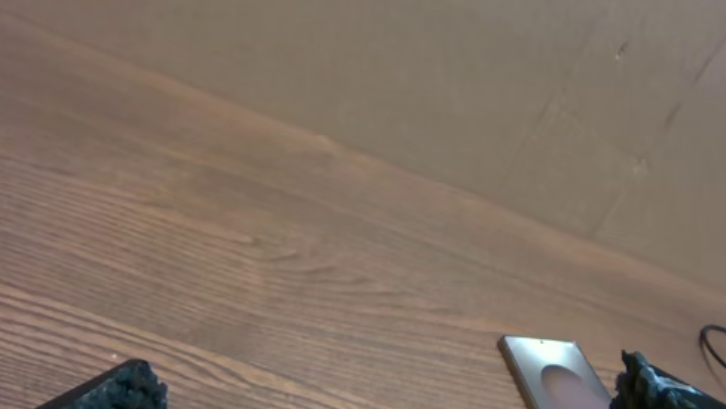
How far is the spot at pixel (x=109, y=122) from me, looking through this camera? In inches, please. The camera is 18.8 inches from the spot at pixel (x=109, y=122).
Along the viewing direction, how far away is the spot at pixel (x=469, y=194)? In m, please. 0.634 metres, roughly.
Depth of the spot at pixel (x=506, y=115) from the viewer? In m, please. Maybe 0.593 metres.
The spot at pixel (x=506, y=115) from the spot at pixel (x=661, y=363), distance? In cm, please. 32.3 centimetres or so.
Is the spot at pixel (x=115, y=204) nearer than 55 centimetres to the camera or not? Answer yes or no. yes
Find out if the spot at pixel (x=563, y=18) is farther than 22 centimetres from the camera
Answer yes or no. yes
